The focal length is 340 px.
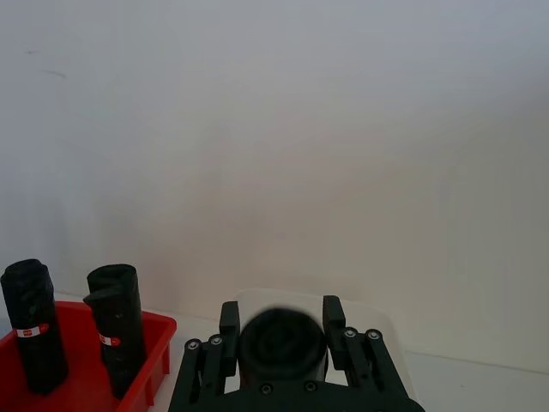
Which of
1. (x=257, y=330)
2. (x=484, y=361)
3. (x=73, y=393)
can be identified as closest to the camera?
(x=257, y=330)

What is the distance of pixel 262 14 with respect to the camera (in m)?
0.376

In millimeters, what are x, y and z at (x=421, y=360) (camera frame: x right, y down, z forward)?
(212, 221, 479)

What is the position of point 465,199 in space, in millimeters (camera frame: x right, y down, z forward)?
(231, -8, 405)

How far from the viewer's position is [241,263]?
0.487 metres

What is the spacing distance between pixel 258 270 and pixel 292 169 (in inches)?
6.18

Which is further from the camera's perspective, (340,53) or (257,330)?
(340,53)

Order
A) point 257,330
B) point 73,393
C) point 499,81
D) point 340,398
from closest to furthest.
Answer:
point 340,398, point 257,330, point 499,81, point 73,393

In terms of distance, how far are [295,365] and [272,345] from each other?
0.040 feet

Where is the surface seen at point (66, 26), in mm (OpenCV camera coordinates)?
(-256, -223, 415)

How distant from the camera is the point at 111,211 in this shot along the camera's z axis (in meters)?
0.492

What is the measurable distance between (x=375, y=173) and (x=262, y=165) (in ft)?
0.459

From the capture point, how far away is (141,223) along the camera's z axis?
1.610ft

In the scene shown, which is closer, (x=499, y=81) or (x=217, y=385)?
(x=217, y=385)

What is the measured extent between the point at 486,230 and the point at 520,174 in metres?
0.075

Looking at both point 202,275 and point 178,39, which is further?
point 202,275

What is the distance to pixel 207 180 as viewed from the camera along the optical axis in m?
0.453

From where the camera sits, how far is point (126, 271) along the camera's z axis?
0.351m

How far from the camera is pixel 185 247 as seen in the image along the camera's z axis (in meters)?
0.493

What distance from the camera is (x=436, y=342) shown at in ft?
1.573

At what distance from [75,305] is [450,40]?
1.781ft

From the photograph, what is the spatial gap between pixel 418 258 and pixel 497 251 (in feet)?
0.308

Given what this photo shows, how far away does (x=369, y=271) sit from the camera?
45.8cm
